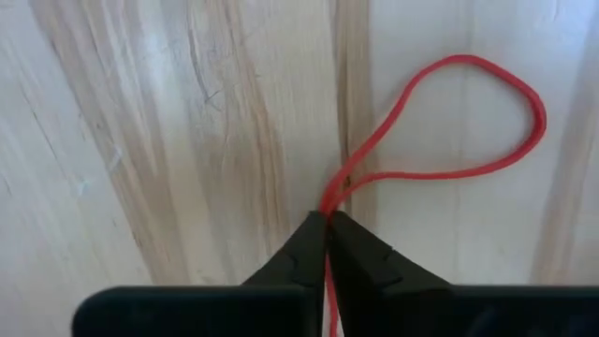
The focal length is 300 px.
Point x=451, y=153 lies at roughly 3.4 in from the camera.
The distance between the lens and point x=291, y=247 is 3.0 in.
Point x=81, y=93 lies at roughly 3.2 in from the camera.
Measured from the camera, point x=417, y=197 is 3.6 in away.
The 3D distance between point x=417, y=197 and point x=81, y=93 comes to 3.9 in.
